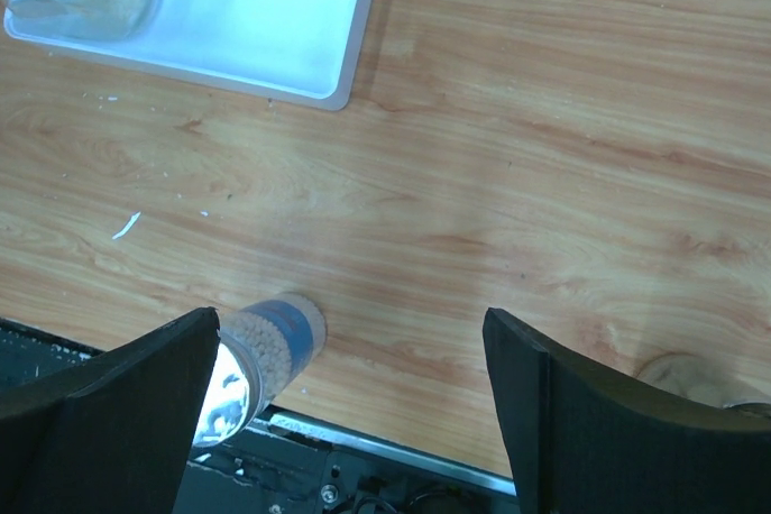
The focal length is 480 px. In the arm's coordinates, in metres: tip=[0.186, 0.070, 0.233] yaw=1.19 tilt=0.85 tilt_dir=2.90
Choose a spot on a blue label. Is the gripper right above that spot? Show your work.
Blue label: at (275, 310)
Spot straight below the gripper: (407, 271)
Error right in the picture ~ -0.080 m
Error up in the picture ~ -0.022 m
Picture right, in the arm's axes = (cos(yaw), sin(yaw)) = (cos(1.19), sin(1.19)) = (0.372, 0.928)
Picture up, in the arm's axes = (-sin(yaw), cos(yaw)) = (-0.928, 0.372)
Move = error right * picture right + error up * picture up = -0.080 * (0.372, 0.928) + (-0.022) * (-0.928, 0.372) = (-0.009, -0.082) m
New position = tip + move = (0.186, 0.070) + (-0.009, -0.082) = (0.177, -0.012) m
Distance to move = sqrt((-0.009)**2 + (-0.082)**2) = 0.082 m
Lined up (within 0.02 m)? 0.082 >= 0.02, so no
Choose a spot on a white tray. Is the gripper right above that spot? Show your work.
White tray: at (265, 40)
Spot straight below the gripper: (407, 271)
Error right in the picture ~ -0.110 m
Error up in the picture ~ 0.178 m
Picture right, in the arm's axes = (cos(yaw), sin(yaw)) = (cos(1.19), sin(1.19)) = (0.372, 0.928)
Picture up, in the arm's axes = (-sin(yaw), cos(yaw)) = (-0.928, 0.372)
Move = error right * picture right + error up * picture up = -0.110 * (0.372, 0.928) + 0.178 * (-0.928, 0.372) = (-0.206, -0.036) m
New position = tip + move = (0.186, 0.070) + (-0.206, -0.036) = (-0.020, 0.034) m
Distance to move = sqrt((-0.206)**2 + (-0.036)**2) = 0.209 m
Lined up (within 0.02 m)? 0.209 >= 0.02, so no
